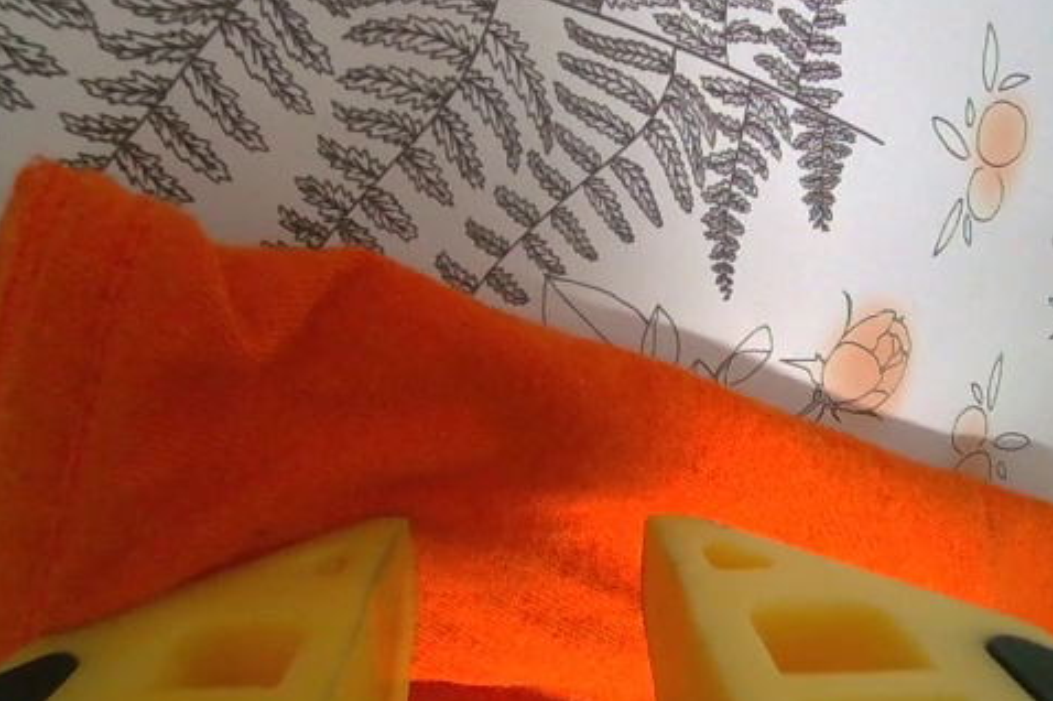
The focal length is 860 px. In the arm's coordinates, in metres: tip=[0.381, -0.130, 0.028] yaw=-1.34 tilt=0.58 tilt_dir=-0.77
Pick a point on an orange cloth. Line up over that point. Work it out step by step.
Orange cloth: pixel (186, 404)
Spot straight below the gripper: (515, 539)
Gap right in the picture ~ -0.033 m
Gap up in the picture ~ 0.021 m
Picture right, in the arm's axes = (cos(yaw), sin(yaw)) = (cos(-1.34), sin(-1.34)) = (0.229, -0.973)
Picture up, in the arm's axes = (-sin(yaw), cos(yaw)) = (0.973, 0.229)
Move = gap right * picture right + gap up * picture up = -0.033 * (0.229, -0.973) + 0.021 * (0.973, 0.229) = (0.013, 0.037) m
New position = tip + move = (0.381, -0.130) + (0.013, 0.037) = (0.394, -0.093) m
Distance to move = sqrt(0.013**2 + 0.037**2) = 0.039 m
Lined up to begin with (within 0.02 m)? 0.039 >= 0.02, so no
